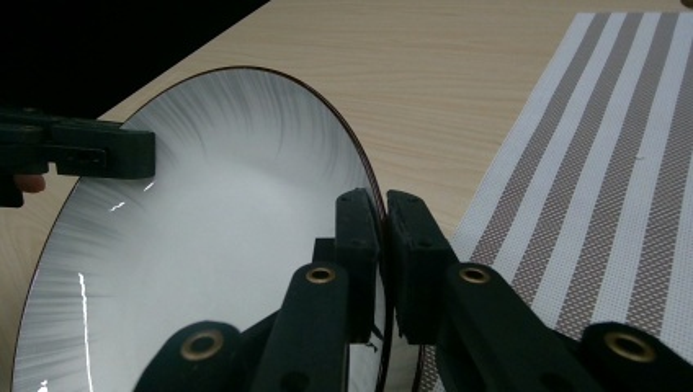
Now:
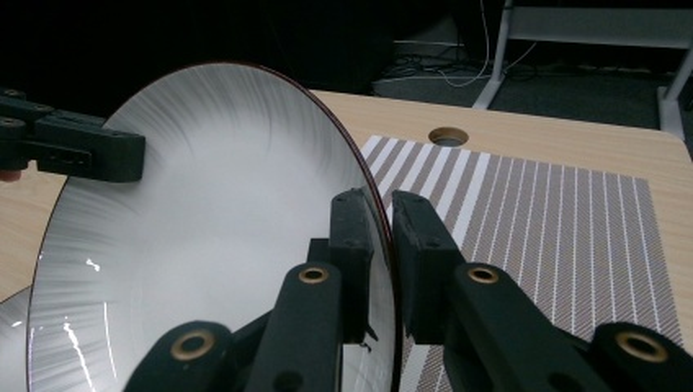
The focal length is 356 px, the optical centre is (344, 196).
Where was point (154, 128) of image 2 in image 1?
moved
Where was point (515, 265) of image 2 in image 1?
out of view
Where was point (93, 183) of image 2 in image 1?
moved
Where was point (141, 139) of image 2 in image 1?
moved
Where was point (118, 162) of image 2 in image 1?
moved
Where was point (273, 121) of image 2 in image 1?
moved
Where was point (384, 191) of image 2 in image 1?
[633, 82]
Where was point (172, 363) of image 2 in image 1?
on the gripper
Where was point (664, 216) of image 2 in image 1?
out of view
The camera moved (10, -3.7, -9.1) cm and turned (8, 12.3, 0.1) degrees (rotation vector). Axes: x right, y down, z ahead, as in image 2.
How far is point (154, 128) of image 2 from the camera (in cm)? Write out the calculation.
Match in image 1: it moved, so can't triangulate
Depth ~ 16.2 cm
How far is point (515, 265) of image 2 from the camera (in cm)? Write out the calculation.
Match in image 1: out of view, so can't triangulate
Depth ~ 29.3 cm
